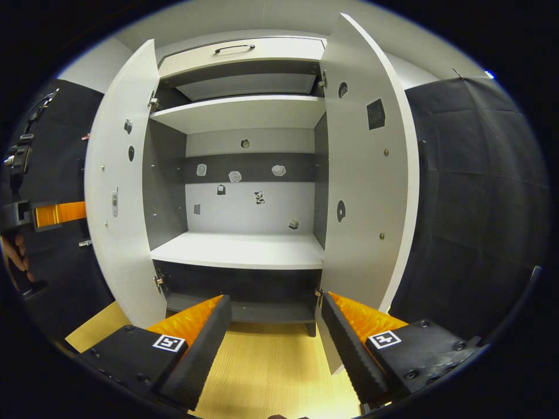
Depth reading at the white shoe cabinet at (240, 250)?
The white shoe cabinet at (240, 250) lies at roughly 49.8 cm from the camera.
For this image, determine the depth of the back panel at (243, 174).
The camera sees the back panel at (243, 174) at a depth of 64.5 cm.
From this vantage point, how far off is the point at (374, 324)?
The camera is separated from the point at (374, 324) by 8.0 cm.
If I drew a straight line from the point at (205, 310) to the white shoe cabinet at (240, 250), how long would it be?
Measured point to point, the point at (205, 310) and the white shoe cabinet at (240, 250) are 39.5 cm apart.
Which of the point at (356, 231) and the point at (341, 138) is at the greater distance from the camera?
Between the point at (356, 231) and the point at (341, 138), the greater distance from the camera belongs to the point at (341, 138).
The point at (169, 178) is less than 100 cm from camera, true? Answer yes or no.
yes
